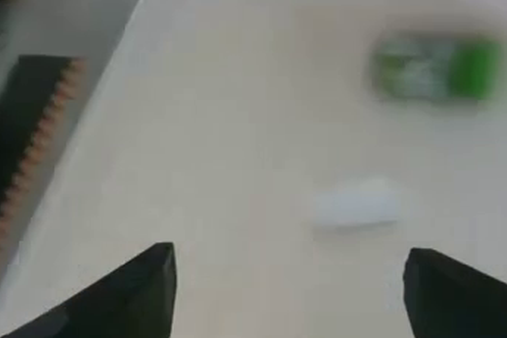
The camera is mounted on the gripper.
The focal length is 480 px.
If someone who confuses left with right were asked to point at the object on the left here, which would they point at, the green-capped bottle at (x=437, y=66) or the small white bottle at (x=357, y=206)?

the green-capped bottle

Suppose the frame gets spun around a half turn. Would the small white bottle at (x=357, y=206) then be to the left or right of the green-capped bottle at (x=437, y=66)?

right

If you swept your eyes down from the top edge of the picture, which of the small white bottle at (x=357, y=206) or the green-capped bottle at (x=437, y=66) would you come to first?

the green-capped bottle

